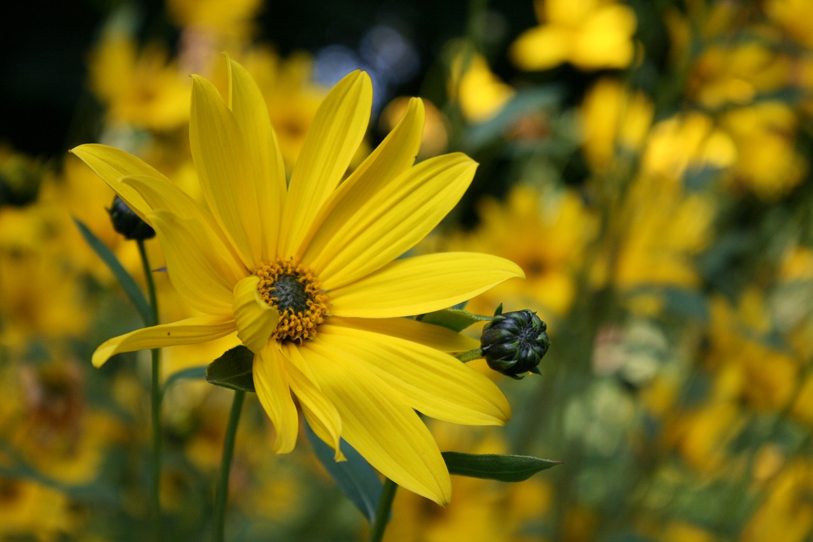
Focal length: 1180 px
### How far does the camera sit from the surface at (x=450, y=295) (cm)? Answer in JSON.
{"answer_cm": 20.2}

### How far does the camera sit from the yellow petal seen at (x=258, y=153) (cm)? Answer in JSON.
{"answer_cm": 20.7}

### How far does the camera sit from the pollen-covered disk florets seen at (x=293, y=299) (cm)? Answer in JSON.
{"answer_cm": 21.5}

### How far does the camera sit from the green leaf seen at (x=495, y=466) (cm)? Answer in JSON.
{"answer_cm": 19.1}

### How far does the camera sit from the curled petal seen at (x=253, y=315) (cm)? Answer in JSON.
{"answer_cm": 18.4}

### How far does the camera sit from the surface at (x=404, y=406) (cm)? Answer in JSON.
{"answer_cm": 19.2}

